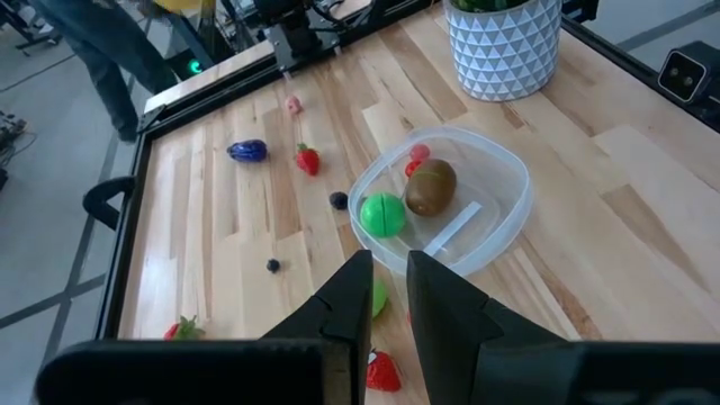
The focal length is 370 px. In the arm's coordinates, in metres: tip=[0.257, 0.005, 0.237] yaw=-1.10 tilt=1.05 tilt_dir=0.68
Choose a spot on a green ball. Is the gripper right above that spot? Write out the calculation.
Green ball: pixel (381, 214)
Spot straight below the gripper: below the image
Error right in the image ≈ -0.060 m
Error up in the image ≈ 0.172 m
Image right, in the arm's axes = (cos(yaw), sin(yaw)) = (cos(-1.10), sin(-1.10)) = (0.454, -0.891)
Image up, in the arm's axes = (-sin(yaw), cos(yaw)) = (0.891, 0.454)
Move = error right × image right + error up × image up = -0.060 × (0.454, -0.891) + 0.172 × (0.891, 0.454) = (0.126, 0.132) m
New position = tip + move = (0.257, 0.005) + (0.126, 0.132) = (0.383, 0.137) m
Distance to move = √(0.126² + 0.132²) = 0.182 m
Lined up (within 0.02 m)? 0.182 ≥ 0.02, so no
